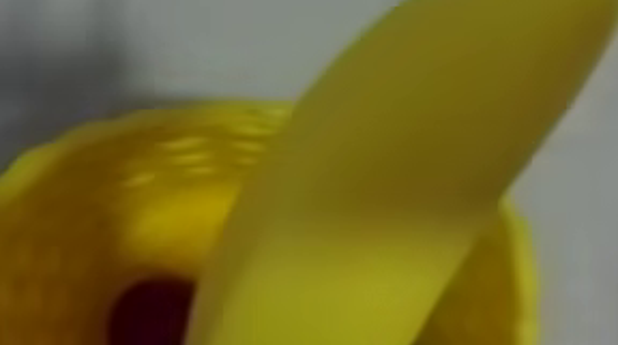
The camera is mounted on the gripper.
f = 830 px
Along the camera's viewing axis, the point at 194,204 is 32.9 cm out.
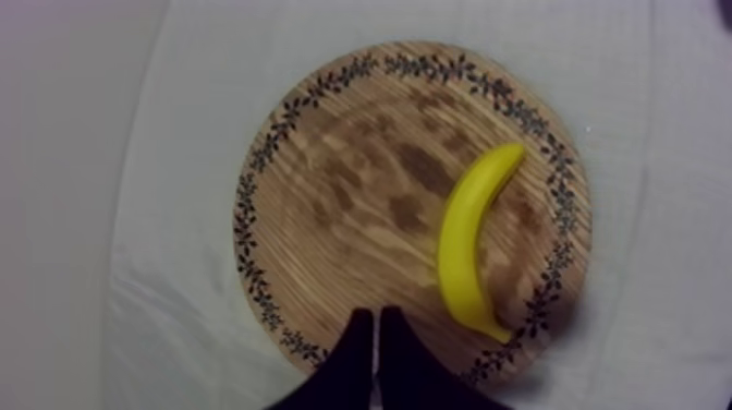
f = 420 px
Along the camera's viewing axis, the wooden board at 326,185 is 37.8 cm out.
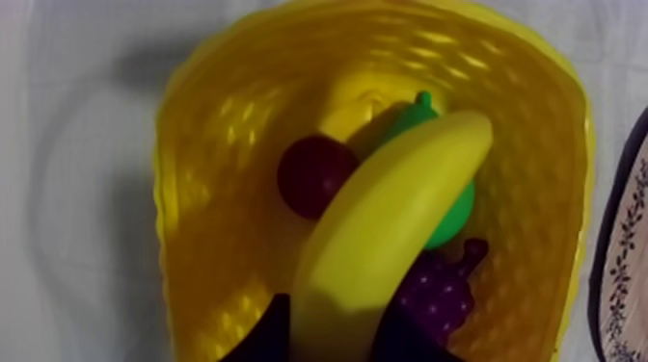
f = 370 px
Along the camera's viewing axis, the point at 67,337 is 32.1 cm out.
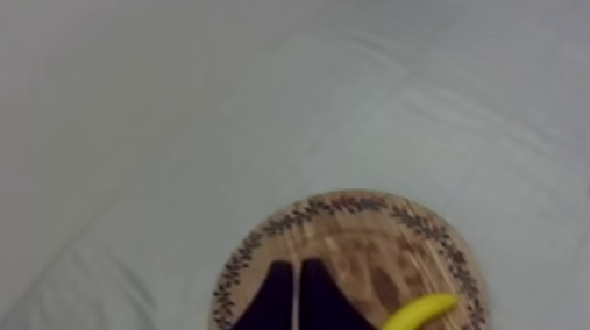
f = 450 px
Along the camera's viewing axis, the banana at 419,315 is 44.3 cm out.
